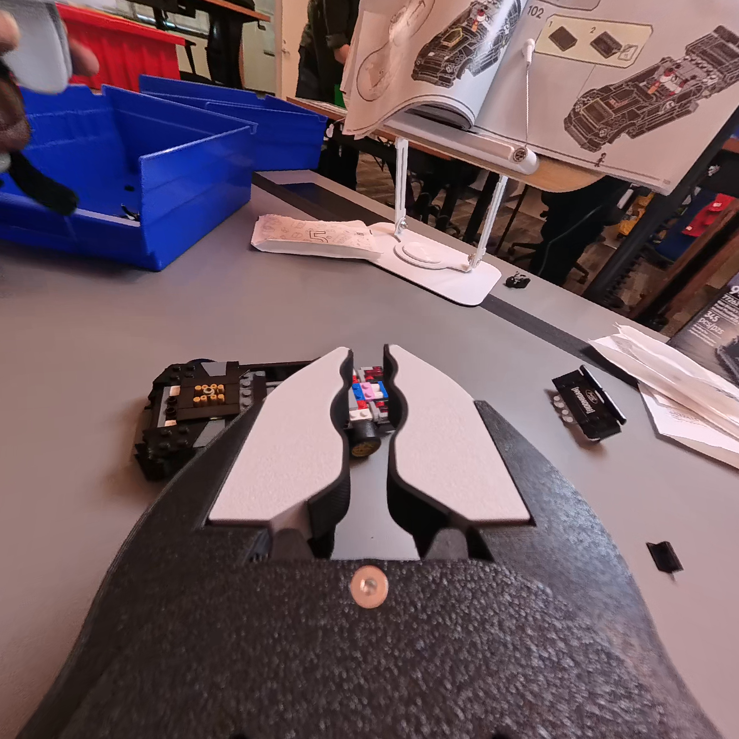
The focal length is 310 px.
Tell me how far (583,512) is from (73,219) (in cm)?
39.1

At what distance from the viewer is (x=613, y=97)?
255mm

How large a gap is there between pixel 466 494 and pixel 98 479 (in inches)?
7.72

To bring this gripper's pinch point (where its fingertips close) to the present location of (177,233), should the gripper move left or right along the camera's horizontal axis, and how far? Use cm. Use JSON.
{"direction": "left", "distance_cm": 20.0}

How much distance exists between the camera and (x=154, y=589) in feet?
0.173

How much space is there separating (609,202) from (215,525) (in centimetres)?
233.8

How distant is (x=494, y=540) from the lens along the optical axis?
0.060 meters

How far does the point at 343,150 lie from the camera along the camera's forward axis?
7.706 ft

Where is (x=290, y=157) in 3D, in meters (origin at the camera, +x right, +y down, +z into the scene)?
(-0.170, -0.452, 0.661)

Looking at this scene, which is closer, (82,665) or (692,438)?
(82,665)

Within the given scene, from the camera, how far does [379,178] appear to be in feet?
12.631

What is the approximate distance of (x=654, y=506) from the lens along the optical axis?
0.226 m

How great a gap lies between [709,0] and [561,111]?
9.6 cm

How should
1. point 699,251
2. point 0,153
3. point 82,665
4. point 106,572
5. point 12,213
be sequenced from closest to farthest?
point 82,665 < point 106,572 < point 0,153 < point 12,213 < point 699,251

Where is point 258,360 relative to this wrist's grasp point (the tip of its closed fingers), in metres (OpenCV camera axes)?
(-0.090, 0.000, 0.109)

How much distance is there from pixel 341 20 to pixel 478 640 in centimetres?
273.0

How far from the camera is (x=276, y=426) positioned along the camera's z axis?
3.37 inches

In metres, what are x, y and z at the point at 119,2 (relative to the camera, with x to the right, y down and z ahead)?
(-3.303, -4.862, 4.103)

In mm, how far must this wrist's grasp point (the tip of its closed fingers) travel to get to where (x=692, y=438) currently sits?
318

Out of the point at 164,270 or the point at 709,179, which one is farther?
the point at 709,179

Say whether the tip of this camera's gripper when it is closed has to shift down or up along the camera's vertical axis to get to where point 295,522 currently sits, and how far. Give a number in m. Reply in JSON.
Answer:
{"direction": "down", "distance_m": 0.040}

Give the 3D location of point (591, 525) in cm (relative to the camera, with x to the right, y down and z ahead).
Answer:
(4.4, 3.1, 6.2)

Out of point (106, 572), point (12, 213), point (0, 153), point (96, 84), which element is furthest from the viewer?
point (96, 84)

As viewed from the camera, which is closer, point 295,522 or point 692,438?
point 295,522

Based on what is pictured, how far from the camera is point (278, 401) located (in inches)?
3.74

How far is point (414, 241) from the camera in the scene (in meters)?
0.499

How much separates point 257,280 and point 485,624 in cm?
35.2
